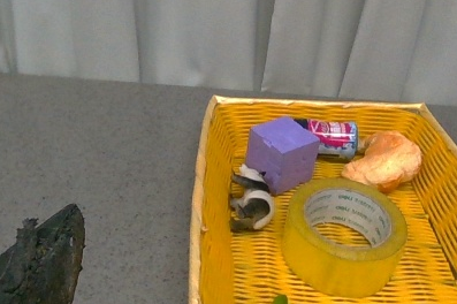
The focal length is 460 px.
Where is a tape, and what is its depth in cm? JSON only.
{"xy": [341, 270], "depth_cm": 39.6}
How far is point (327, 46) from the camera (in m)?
0.714
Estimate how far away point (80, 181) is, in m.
0.539
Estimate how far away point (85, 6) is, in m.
0.685
